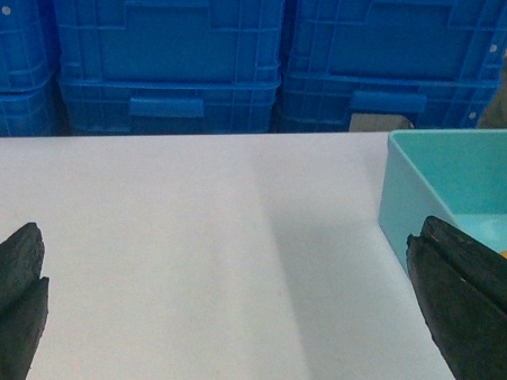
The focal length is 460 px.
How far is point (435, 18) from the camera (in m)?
0.61
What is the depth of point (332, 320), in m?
0.36
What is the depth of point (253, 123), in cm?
66.6
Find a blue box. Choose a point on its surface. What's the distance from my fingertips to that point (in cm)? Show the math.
Where the fingertips would meet: at (231, 229), depth ≈ 10.0 cm
Blue box: at (198, 20), depth ≈ 58.6 cm
Forward = object depth − fingertip depth = 58.6 − 10.0 = 48.6 cm
Right of the fingertips ≈ -0.1 cm
Down from the fingertips ≈ -15.9 cm
Distance = √(forward² + right² + down²) = √(48.6² + (-0.1)² + (-15.9)²) = 51.1 cm
